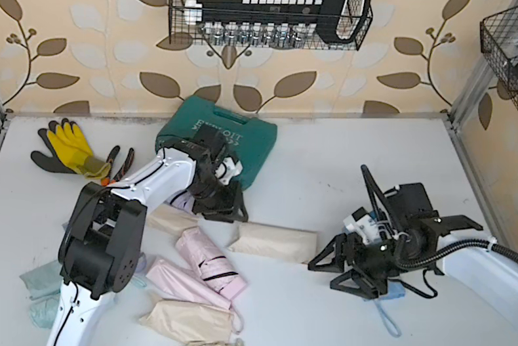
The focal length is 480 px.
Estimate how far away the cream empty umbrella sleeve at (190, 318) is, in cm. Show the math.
Actual size ≈ 15.7 cm
Edge pixels: (149, 309), (232, 327)
Size in pixels = √((232 − 149)² + (327 − 309)²) = 85 px
Depth = focal length × actual size ÷ size in pixels = 480 × 15.7 ÷ 85 = 88.7 cm
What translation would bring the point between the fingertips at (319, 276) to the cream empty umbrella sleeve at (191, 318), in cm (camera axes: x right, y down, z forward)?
-22.8, 8.2, 2.2
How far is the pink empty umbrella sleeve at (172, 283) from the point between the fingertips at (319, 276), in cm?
27.1
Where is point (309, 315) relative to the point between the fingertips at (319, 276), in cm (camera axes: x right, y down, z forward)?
-0.6, 8.6, 5.1
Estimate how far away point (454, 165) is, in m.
1.140
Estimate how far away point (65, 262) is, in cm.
64.3
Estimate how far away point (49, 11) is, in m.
1.041
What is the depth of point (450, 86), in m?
1.201
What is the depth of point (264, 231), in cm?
97.7
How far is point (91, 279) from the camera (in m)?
0.645
